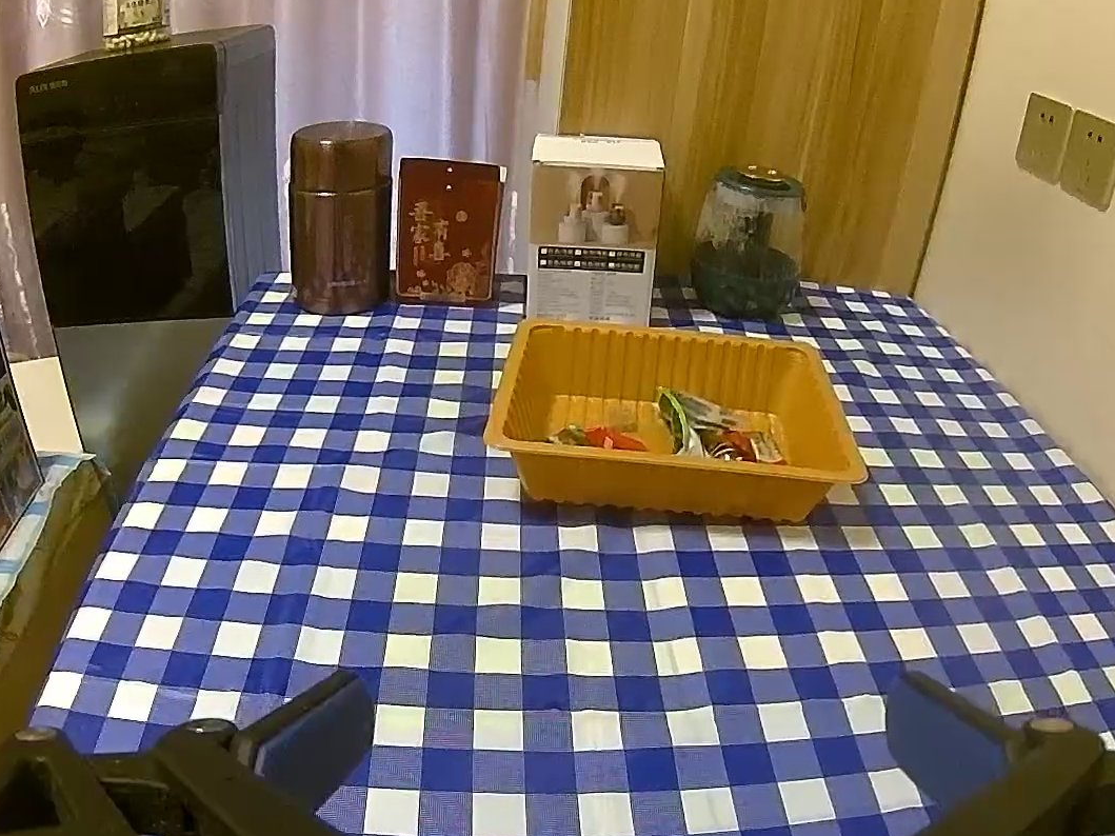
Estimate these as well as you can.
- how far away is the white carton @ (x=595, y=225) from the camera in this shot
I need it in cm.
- 76.7 cm
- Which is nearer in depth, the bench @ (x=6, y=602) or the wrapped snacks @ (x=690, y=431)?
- the wrapped snacks
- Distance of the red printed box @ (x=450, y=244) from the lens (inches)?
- 31.2 in
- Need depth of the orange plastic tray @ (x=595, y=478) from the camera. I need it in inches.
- 22.2 in
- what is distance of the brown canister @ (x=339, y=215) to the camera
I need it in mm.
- 733 mm
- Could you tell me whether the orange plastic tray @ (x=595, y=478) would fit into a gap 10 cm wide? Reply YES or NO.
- NO
